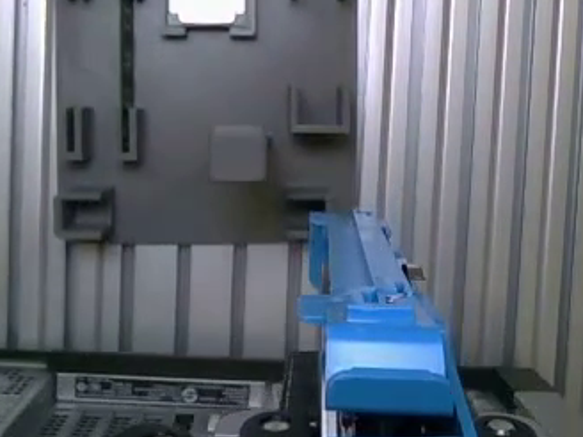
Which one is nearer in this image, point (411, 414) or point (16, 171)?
point (411, 414)

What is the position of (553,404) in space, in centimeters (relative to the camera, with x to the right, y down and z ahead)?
(16.4, 11.6, 44.6)

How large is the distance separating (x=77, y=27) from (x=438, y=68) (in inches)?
9.97

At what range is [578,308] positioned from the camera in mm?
515

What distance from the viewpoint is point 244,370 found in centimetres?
49.2

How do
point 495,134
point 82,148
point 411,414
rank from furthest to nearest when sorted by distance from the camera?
point 495,134
point 82,148
point 411,414

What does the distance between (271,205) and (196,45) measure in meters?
0.121

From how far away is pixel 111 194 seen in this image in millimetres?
478

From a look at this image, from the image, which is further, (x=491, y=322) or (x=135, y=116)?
(x=491, y=322)

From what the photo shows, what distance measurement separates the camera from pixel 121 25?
468 mm

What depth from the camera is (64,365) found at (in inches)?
19.26

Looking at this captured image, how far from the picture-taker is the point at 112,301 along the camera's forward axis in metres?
0.499

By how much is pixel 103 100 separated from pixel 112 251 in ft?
0.344

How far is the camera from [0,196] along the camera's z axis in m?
0.488

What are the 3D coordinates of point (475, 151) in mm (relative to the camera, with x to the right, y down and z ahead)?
(133, -48, 503)

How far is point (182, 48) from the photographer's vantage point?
474 mm

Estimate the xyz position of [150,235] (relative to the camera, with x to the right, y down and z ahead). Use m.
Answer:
(-0.097, 0.011, 0.489)

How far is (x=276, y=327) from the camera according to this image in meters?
0.507

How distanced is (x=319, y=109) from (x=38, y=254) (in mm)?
219

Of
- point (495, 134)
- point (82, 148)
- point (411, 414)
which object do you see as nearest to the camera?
point (411, 414)

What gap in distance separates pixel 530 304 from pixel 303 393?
42.0 centimetres

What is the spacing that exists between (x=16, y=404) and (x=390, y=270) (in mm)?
341
